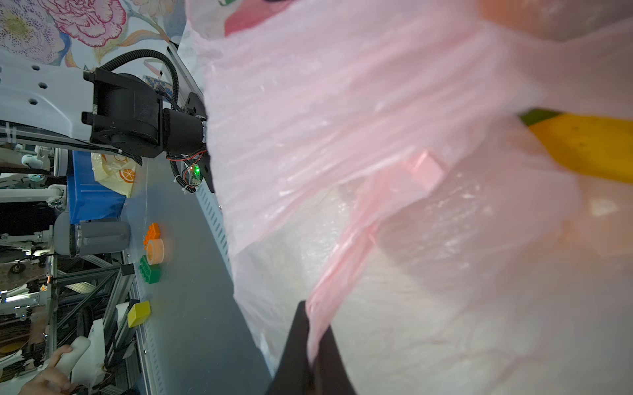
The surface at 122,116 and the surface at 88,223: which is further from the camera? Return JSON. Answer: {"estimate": "surface at 88,223"}
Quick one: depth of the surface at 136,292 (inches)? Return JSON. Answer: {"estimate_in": 22.5}
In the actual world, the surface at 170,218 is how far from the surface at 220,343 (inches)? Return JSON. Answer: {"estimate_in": 10.3}
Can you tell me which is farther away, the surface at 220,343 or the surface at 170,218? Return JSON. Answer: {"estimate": "surface at 170,218"}
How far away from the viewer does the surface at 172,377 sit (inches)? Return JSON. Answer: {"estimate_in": 16.4}
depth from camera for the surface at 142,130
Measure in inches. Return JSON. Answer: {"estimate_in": 10.9}
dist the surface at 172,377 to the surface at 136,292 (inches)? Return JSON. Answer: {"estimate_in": 10.1}
